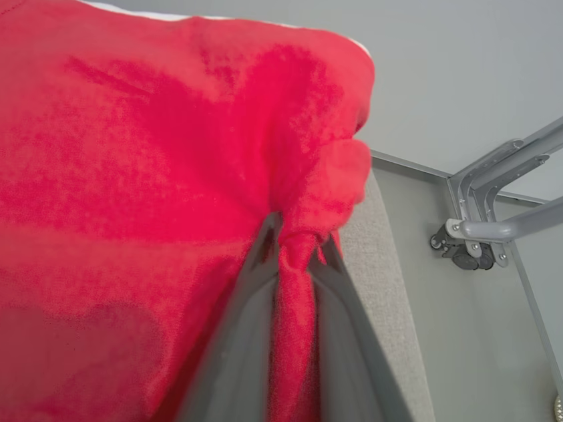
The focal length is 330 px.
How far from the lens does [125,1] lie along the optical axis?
428 millimetres

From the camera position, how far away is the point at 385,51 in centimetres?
50.1

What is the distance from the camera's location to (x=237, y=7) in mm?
444

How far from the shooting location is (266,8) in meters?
0.446

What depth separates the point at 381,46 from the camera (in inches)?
19.49

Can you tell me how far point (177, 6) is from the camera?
436 mm

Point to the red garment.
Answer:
(73, 153)
